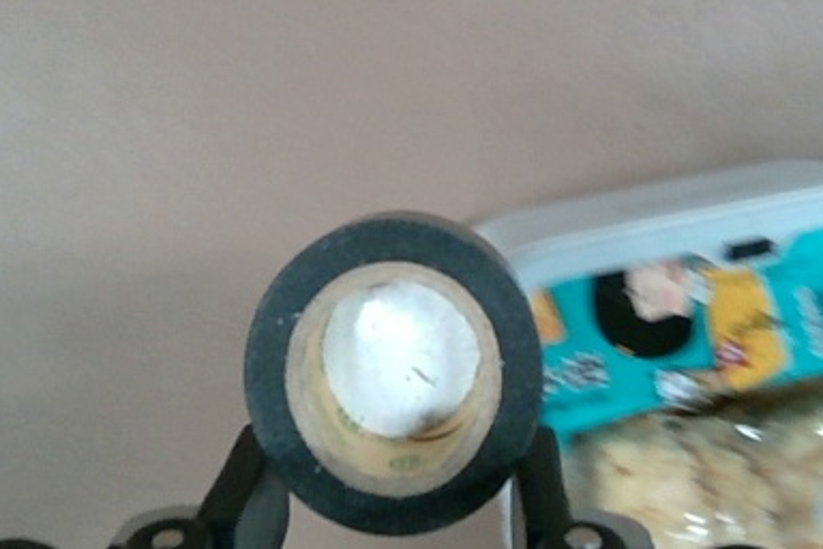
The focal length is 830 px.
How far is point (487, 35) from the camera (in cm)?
32.0
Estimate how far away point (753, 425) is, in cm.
23.3
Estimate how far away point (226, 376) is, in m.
0.328
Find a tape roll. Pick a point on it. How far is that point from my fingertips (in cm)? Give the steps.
Where the fingertips would meet: at (396, 507), depth: about 16.4 cm
Tape roll: at (391, 344), depth: about 14.6 cm
Forward = object depth - fingertip depth = 14.6 - 16.4 = -1.8 cm
Right of the fingertips: about 0.0 cm
Down from the fingertips: about -3.6 cm
Straight-line distance = sqrt(forward^2 + right^2 + down^2) = sqrt((-1.8)^2 + 0.0^2 + (-3.6)^2) = 4.0 cm
